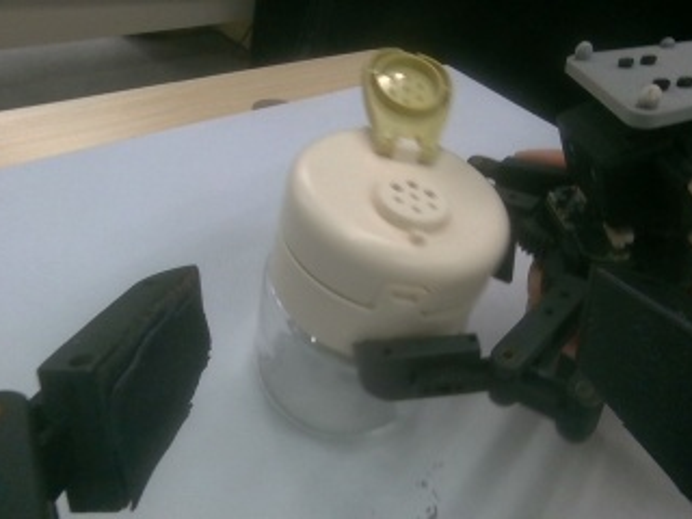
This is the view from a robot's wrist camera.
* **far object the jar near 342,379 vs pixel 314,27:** Pixel 314,27.
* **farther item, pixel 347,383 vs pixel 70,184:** Pixel 70,184.
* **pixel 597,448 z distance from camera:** 0.23 metres.
